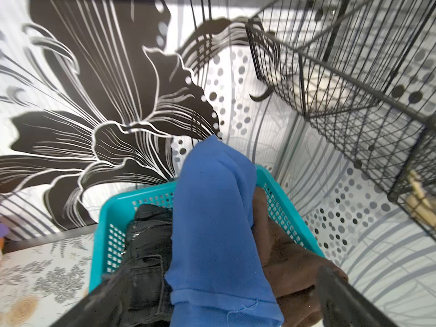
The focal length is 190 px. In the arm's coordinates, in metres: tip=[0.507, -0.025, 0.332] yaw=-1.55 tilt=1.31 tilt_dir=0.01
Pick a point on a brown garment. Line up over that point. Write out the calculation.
Brown garment: pixel (286, 256)
Spot straight below the gripper: (218, 323)
Error right in the picture ~ 0.105 m
Error up in the picture ~ 0.097 m
Picture right, in the arm's axes = (cos(yaw), sin(yaw)) = (cos(-1.55), sin(-1.55)) = (0.021, -1.000)
Picture up, in the arm's axes = (-sin(yaw), cos(yaw)) = (1.000, 0.021)
Move = error right * picture right + error up * picture up = 0.105 * (0.021, -1.000) + 0.097 * (1.000, 0.021) = (0.099, -0.103) m
Goal = tip + move = (0.507, -0.025) + (0.099, -0.103) = (0.606, -0.128) m
Distance to move = sqrt(0.099**2 + (-0.103)**2) = 0.143 m
Already lined up (within 0.02 m)? 0.143 >= 0.02, so no
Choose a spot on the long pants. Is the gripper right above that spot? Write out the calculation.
Long pants: pixel (214, 232)
Spot straight below the gripper: (218, 323)
Error right in the picture ~ -0.007 m
Error up in the picture ~ 0.073 m
Picture right, in the arm's axes = (cos(yaw), sin(yaw)) = (cos(-1.55), sin(-1.55)) = (0.021, -1.000)
Picture up, in the arm's axes = (-sin(yaw), cos(yaw)) = (1.000, 0.021)
Move = error right * picture right + error up * picture up = -0.007 * (0.021, -1.000) + 0.073 * (1.000, 0.021) = (0.073, 0.009) m
Goal = tip + move = (0.507, -0.025) + (0.073, 0.009) = (0.580, -0.016) m
Distance to move = sqrt(0.073**2 + 0.009**2) = 0.074 m
Lined up (within 0.02 m)? 0.074 >= 0.02, so no
